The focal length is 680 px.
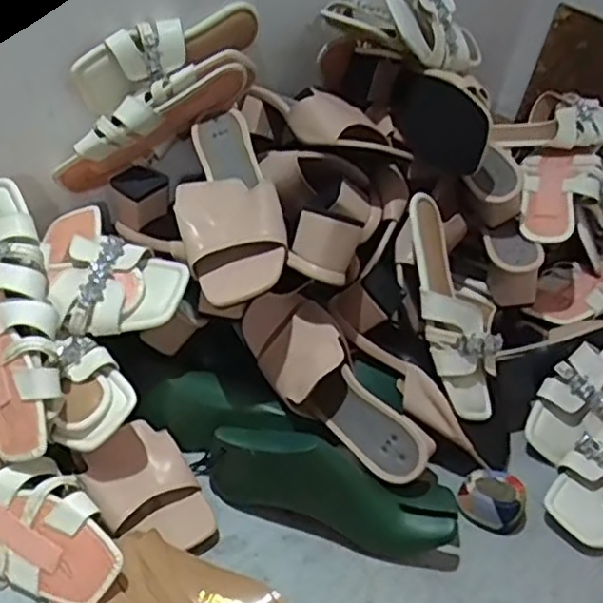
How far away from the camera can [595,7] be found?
0.99 m

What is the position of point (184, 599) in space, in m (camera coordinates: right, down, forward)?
(-0.098, 0.251, 0.562)

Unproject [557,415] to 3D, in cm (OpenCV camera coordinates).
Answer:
(27.6, 12.2, 73.0)

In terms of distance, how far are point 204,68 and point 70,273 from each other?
0.791 ft

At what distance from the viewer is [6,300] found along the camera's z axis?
0.58 m

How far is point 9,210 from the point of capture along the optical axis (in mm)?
599

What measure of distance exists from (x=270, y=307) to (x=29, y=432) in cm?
24.8

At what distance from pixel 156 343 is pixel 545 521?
0.43 meters

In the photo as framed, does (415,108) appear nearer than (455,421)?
No

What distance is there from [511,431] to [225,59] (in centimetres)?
48.7

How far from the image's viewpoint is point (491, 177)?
0.72m

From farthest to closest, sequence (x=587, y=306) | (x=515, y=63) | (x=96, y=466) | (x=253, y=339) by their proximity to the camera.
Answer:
1. (x=515, y=63)
2. (x=587, y=306)
3. (x=253, y=339)
4. (x=96, y=466)

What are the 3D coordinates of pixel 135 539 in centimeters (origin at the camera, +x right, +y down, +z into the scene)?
(-14.3, 20.5, 57.8)

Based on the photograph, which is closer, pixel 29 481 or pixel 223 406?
pixel 29 481

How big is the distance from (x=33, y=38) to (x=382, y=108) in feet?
1.32

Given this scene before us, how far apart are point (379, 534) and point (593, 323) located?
1.216 ft

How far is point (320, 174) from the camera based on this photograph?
0.73 metres

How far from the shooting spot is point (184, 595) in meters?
0.56

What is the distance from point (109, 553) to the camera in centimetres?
54.7

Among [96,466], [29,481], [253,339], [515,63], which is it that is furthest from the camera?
[515,63]

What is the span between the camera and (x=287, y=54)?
0.82 meters

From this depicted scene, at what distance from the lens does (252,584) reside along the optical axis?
0.57m

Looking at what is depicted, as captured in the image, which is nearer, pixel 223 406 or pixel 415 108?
pixel 223 406
